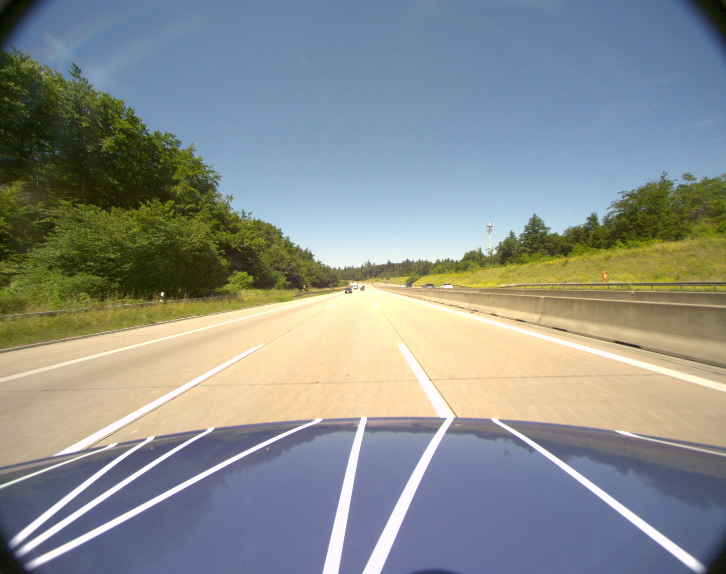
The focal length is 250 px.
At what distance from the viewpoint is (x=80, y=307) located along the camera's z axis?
11844 millimetres

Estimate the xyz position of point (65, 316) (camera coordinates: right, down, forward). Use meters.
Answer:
(-12.61, 1.11, 10.74)

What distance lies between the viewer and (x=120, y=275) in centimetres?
1539

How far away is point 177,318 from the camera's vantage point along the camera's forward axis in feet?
47.1

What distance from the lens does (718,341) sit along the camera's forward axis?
439cm

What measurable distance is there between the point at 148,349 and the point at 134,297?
12.8 metres

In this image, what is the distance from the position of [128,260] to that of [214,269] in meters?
8.56

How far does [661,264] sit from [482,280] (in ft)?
131

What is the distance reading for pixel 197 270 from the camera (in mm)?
21817

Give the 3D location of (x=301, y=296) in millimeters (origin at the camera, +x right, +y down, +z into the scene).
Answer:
(-9988, 1137, 40580)

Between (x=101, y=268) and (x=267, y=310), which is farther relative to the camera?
(x=267, y=310)

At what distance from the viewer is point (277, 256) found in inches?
1902

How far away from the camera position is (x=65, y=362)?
6337 mm

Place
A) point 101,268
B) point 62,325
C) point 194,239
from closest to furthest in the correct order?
point 62,325 → point 101,268 → point 194,239

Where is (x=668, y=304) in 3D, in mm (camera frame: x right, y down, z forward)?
(9157, 432, 7679)

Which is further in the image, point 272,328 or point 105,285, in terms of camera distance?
point 105,285

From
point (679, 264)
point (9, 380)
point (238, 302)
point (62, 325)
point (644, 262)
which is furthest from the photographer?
point (644, 262)

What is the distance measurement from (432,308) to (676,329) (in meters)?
12.5

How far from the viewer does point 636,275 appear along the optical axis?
29.1 meters

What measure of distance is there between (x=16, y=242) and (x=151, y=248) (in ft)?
29.4

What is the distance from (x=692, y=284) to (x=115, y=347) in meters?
35.1

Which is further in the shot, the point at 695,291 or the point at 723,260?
the point at 723,260

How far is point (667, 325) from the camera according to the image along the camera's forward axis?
518cm
